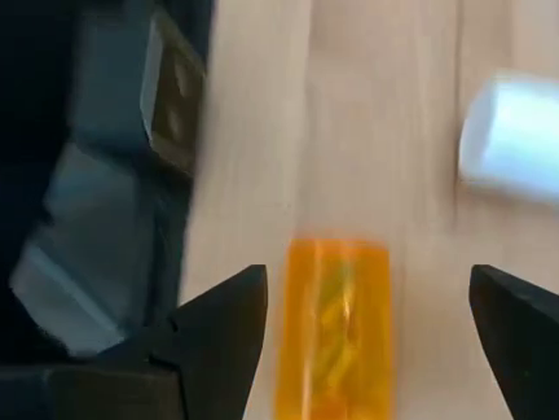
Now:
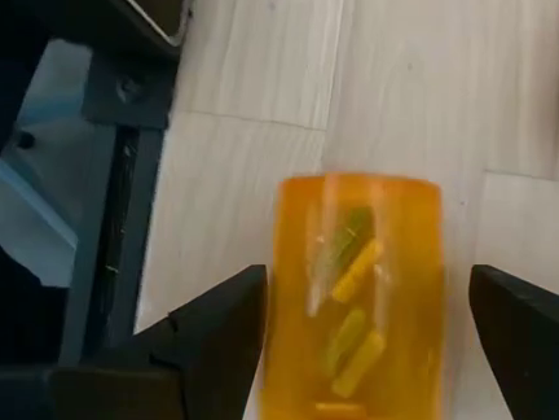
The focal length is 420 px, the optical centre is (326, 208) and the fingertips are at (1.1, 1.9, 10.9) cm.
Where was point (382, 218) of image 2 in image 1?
[352, 269]
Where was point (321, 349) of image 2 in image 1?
[314, 359]
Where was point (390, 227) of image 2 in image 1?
[357, 275]
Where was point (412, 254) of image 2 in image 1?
[372, 295]
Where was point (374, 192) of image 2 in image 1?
[347, 251]
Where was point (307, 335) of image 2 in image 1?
[304, 351]
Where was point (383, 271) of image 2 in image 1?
[354, 306]
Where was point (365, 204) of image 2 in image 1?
[341, 259]
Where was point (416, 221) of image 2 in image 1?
[374, 271]
